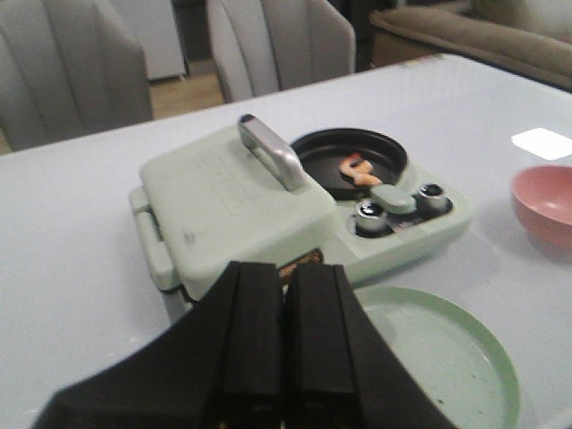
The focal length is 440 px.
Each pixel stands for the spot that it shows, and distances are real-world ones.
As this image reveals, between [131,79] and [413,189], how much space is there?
1174 millimetres

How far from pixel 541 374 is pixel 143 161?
654 millimetres

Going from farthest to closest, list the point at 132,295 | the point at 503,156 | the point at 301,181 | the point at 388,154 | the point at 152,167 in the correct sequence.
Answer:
the point at 503,156, the point at 388,154, the point at 152,167, the point at 132,295, the point at 301,181

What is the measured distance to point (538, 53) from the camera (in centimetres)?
142.7

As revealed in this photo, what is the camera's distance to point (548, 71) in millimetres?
1406

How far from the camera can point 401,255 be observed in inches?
18.98

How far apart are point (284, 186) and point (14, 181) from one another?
0.545m

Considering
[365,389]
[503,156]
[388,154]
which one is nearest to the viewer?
[365,389]

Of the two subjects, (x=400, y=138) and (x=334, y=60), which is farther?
(x=334, y=60)

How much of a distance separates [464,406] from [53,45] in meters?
1.527

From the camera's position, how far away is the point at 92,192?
2.306ft

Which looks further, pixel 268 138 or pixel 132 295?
pixel 132 295

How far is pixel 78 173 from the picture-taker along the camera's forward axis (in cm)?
75.8

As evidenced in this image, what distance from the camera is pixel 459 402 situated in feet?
1.236

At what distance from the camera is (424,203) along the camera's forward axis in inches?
20.02

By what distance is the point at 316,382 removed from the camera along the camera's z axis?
0.234 ft

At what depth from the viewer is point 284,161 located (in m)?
0.436

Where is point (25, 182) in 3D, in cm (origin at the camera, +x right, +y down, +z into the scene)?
(-43.9, -2.0, 74.3)

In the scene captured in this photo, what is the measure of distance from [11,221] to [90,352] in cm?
31.5

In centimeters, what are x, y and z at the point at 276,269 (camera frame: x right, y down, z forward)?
(-0.3, 1.9, 11.2)

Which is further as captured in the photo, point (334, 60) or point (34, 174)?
point (334, 60)

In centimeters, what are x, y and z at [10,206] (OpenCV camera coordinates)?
(-42.8, 1.8, 68.5)

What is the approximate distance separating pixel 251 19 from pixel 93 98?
23.89 inches
